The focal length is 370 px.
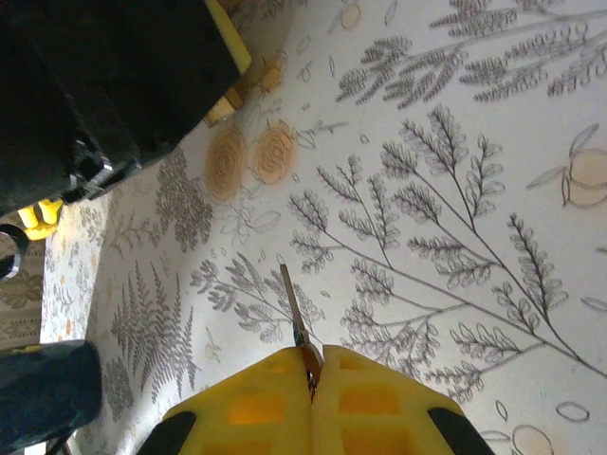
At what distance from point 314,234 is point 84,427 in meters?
0.39

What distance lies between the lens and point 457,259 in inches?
4.26

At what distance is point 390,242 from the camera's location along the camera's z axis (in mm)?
125

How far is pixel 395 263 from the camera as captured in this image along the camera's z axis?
0.404 ft

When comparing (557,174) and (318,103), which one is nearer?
(557,174)

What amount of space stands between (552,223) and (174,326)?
0.22 meters

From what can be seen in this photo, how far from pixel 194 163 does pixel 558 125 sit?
0.19 metres

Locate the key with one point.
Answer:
(292,303)

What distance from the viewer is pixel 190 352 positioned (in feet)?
0.73

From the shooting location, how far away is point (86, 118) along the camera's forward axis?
3.99 inches

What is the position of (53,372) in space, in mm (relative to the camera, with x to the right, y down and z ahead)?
(-224, 128, 324)

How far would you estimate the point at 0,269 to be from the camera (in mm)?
128

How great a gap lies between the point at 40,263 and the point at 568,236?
75.9cm

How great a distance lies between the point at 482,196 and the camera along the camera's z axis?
10.4 cm

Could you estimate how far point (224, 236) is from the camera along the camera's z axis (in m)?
0.20

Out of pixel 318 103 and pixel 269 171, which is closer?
pixel 318 103

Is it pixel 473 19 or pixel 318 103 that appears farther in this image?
pixel 318 103

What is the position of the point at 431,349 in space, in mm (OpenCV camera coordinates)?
(38, 37, 113)
